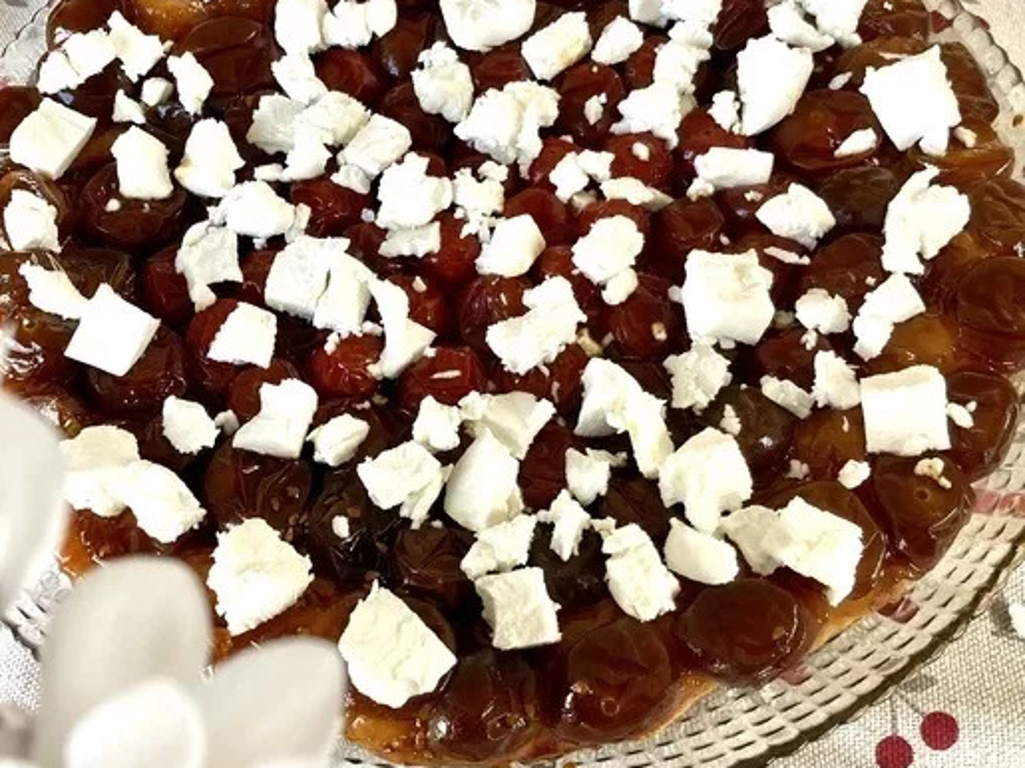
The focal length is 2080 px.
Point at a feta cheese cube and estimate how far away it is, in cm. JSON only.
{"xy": [393, 651], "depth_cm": 44.0}
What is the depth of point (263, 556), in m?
0.453
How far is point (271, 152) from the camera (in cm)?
52.5
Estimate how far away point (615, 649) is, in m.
0.443
